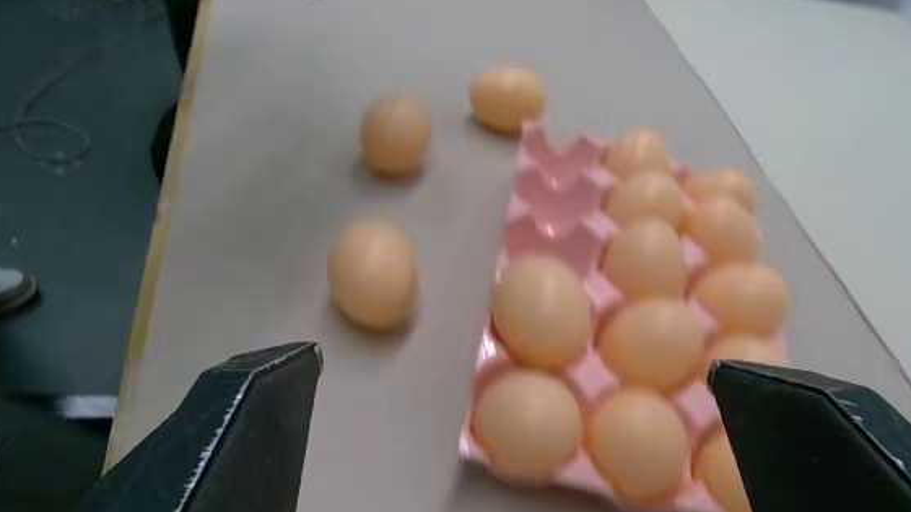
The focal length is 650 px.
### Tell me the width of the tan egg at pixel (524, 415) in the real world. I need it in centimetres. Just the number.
3.8

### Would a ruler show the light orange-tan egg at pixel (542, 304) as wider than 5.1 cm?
No.

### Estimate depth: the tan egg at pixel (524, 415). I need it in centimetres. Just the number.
22.8

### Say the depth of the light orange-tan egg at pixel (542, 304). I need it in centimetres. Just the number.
25.5

